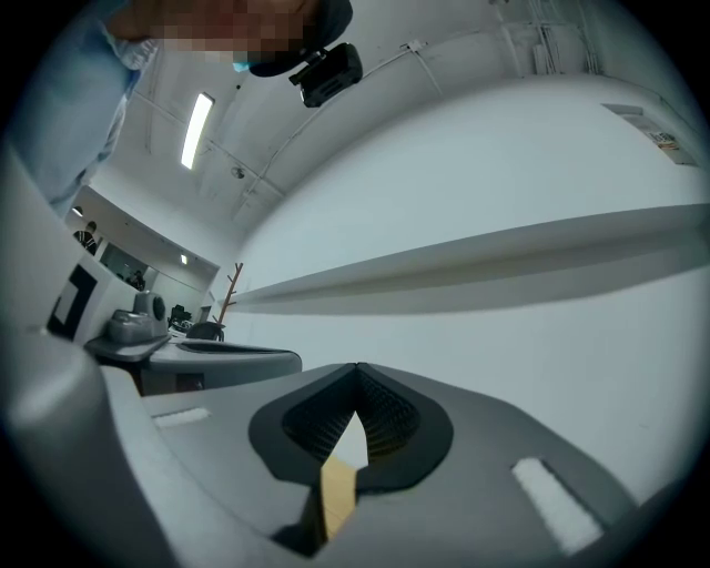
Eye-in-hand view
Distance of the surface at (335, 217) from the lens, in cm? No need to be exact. I'd estimate 84 cm.
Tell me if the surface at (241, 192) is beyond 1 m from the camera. Yes
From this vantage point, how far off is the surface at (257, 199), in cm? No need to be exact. About 249 cm.
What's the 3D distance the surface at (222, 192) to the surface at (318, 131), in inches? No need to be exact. 97 in or so.
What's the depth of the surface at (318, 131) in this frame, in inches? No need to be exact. Around 56 in.
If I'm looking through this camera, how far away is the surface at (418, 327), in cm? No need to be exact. Depth: 51 cm.
